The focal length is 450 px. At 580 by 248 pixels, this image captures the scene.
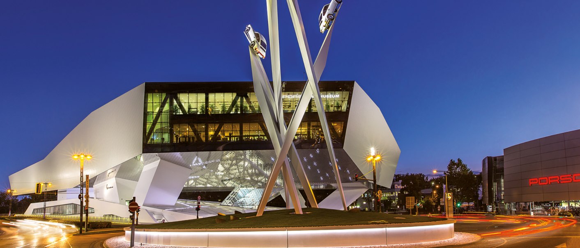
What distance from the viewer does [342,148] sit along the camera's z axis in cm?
5694

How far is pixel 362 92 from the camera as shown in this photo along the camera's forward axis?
58.0 metres

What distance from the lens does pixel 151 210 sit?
163 ft

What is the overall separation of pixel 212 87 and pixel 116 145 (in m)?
13.8

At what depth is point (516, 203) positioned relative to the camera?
72.4 m

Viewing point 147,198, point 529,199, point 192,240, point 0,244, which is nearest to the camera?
point 192,240

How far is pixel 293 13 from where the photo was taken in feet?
81.1

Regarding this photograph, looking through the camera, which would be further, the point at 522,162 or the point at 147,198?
the point at 522,162

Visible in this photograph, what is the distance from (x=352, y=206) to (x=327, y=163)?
2067cm

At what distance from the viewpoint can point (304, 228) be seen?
56.6 feet

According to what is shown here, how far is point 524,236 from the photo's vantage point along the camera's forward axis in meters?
22.0

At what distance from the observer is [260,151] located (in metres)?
56.4

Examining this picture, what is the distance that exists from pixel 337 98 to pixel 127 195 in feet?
94.2

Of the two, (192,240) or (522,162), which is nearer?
(192,240)

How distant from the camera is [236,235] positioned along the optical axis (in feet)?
58.4

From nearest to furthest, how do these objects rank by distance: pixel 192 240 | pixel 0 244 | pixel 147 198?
1. pixel 192 240
2. pixel 0 244
3. pixel 147 198

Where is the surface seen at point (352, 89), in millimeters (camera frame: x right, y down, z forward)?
(7863, -4308, 56250)

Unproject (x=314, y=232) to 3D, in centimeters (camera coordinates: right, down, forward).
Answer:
(94, 419, 1720)

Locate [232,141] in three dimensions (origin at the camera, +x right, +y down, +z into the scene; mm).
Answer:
(-7304, 2235, 56344)

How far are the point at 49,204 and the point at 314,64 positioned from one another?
5447 centimetres

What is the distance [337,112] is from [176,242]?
39576 millimetres

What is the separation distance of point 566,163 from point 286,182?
52.9 meters

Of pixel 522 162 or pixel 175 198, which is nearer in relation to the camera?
pixel 175 198
